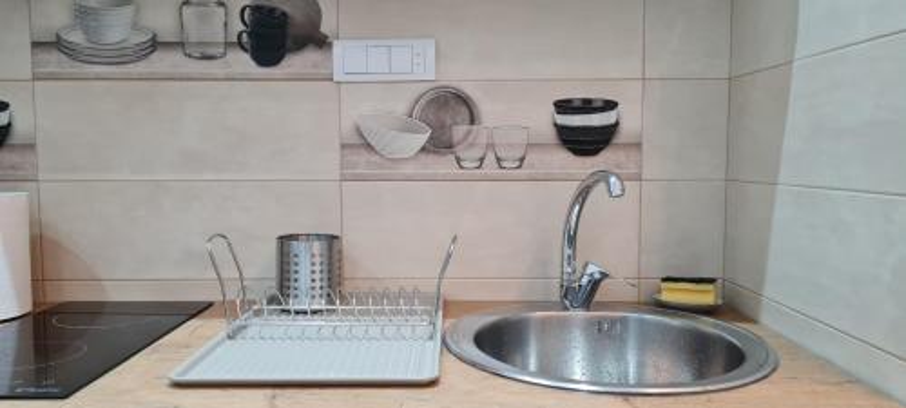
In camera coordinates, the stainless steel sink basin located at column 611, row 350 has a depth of 1.607 metres.
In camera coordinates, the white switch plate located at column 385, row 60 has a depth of 1.678 metres.
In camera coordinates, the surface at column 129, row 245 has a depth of 1.720 metres.
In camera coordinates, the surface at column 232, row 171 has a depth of 1.709 metres.
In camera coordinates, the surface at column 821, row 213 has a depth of 1.377 metres.
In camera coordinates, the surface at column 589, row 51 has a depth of 1.683 metres.
